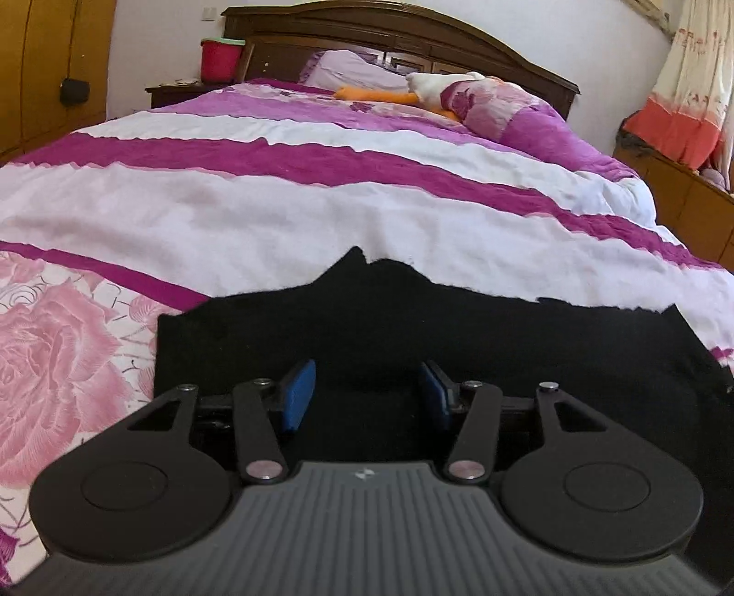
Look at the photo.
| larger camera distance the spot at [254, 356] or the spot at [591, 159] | The spot at [591, 159] |
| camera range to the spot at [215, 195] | 24.8 centimeters |
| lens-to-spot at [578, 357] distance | 16.8 centimeters |
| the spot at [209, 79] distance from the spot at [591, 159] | 175.6 centimeters |
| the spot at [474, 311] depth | 18.8 centimeters |
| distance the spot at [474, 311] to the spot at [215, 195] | 20.9 centimeters |
